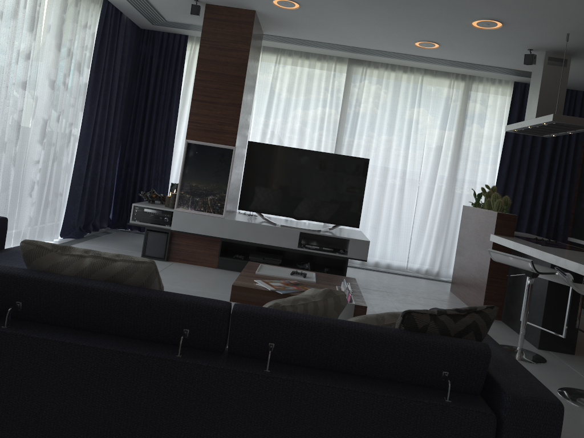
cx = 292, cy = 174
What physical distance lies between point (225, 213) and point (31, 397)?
3361 millimetres

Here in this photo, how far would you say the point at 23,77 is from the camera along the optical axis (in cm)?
409

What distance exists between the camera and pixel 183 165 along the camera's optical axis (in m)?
4.92

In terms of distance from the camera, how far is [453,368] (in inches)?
61.7

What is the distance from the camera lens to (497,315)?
179 inches

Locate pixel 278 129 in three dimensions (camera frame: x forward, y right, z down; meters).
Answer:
(6.46, -0.18, -0.57)

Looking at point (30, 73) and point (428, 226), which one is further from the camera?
point (428, 226)

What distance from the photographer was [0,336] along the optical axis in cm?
154

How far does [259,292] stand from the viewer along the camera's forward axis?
2.95 metres

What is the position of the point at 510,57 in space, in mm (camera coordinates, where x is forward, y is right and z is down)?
(5219, 2266, -1204)

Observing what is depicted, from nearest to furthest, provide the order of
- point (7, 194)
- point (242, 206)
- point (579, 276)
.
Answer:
point (579, 276), point (7, 194), point (242, 206)

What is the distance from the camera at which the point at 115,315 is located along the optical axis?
1.61 meters

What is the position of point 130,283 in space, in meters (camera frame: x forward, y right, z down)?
(1.65, -0.53, 0.36)

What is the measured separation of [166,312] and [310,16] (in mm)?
3833

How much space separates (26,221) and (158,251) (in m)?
1.20

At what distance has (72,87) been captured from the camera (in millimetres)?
4959

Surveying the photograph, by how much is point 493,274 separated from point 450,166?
6.70ft

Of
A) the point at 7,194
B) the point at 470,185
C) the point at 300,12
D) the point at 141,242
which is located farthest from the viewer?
the point at 470,185

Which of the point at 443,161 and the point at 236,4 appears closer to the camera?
the point at 236,4

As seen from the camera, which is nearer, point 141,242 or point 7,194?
point 7,194

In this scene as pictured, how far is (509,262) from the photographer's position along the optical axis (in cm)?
352

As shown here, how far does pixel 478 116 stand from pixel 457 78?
1.77 feet

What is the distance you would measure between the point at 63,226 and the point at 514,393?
4.84 m
